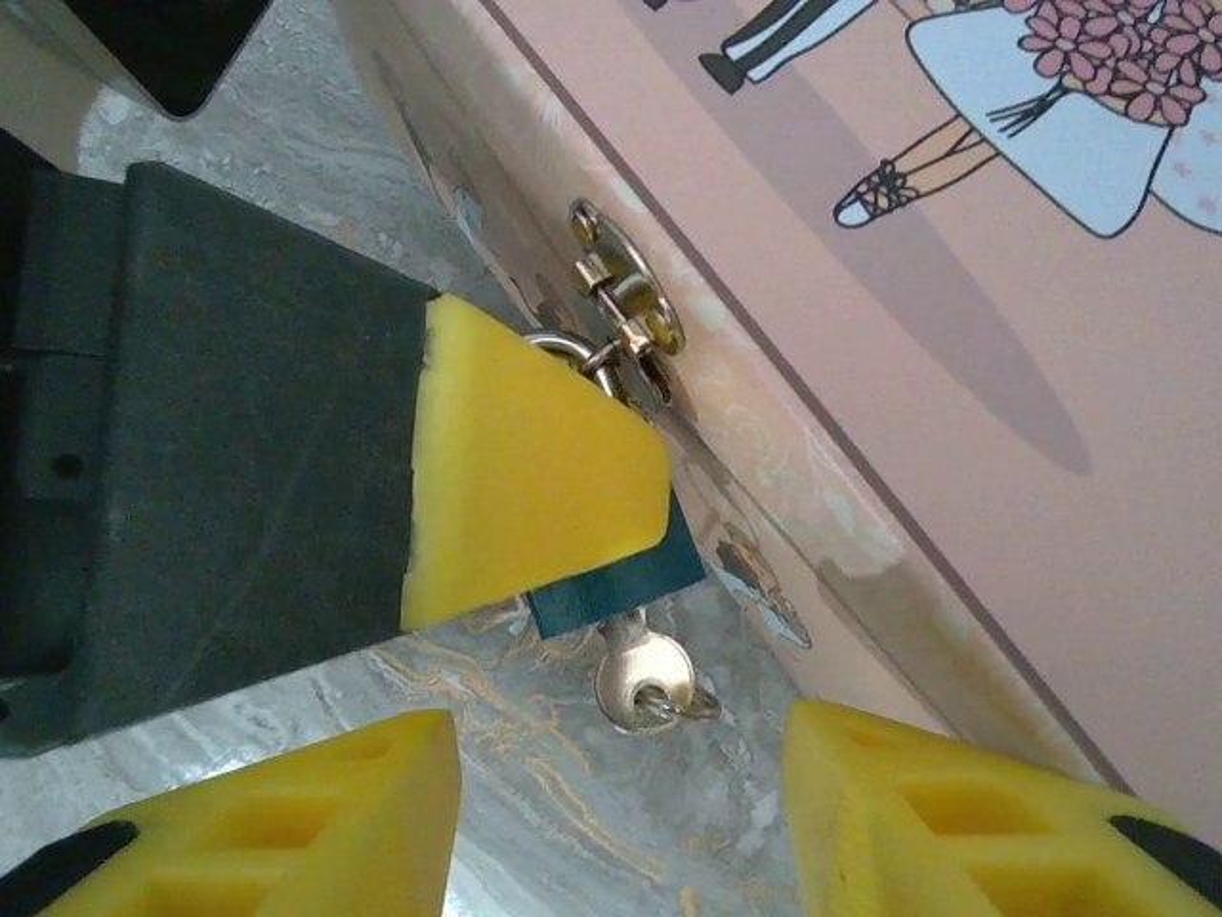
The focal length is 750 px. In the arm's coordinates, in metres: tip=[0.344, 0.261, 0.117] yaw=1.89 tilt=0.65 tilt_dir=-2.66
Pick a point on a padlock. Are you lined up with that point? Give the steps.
Padlock: at (615, 579)
Where the gripper would land if lowered straight down: (666, 675)
Offset right in the image ~ -0.001 m
Offset up in the image ~ 0.020 m
Image right, in the arm's axes = (cos(yaw), sin(yaw)) = (cos(1.89), sin(1.89)) = (-0.314, 0.949)
Image up, in the arm's axes = (-sin(yaw), cos(yaw)) = (-0.949, -0.314)
Move = offset right * image right + offset up * image up = -0.001 * (-0.314, 0.949) + 0.020 * (-0.949, -0.314) = (-0.019, -0.007) m
Target = tip + move = (0.344, 0.261) + (-0.019, -0.007) = (0.325, 0.254) m
Distance to move = sqrt((-0.019)**2 + (-0.007)**2) = 0.02025 m
Lined up (within 0.02 m)? 0.02025 >= 0.02, so no
